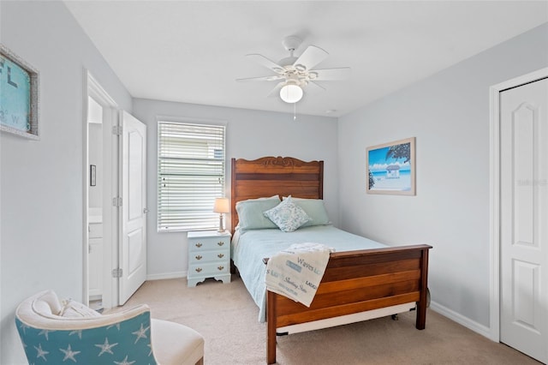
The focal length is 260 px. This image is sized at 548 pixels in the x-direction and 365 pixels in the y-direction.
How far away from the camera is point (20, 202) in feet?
4.14

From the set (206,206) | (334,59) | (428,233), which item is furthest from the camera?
(206,206)

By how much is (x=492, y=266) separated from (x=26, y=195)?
3.42 m

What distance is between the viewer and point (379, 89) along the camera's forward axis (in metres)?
3.35

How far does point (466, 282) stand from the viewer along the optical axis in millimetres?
2547

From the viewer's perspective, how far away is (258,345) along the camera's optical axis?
7.18 ft

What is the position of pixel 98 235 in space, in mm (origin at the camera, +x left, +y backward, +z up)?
(2050, -3016, -614)

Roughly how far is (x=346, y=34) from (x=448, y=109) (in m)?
1.47

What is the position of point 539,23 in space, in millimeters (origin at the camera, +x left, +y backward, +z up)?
(-2023, -1970, 1209)

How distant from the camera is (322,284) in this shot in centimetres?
209

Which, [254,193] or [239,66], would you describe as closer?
[239,66]

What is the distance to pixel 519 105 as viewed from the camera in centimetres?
214

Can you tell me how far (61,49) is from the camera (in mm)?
1669

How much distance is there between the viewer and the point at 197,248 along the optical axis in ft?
11.5

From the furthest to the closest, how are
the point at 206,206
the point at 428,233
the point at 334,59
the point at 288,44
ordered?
the point at 206,206 → the point at 428,233 → the point at 334,59 → the point at 288,44

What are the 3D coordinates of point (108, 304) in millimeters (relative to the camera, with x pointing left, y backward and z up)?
(1830, -2859, -1348)

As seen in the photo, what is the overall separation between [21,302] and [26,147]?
741 mm

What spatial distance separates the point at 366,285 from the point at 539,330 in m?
1.31

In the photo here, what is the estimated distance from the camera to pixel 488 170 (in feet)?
7.71

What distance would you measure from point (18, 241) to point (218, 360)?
5.11 feet

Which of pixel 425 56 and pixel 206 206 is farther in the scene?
pixel 206 206

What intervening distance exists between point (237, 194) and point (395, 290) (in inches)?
98.6

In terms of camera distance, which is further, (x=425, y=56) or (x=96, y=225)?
(x=96, y=225)
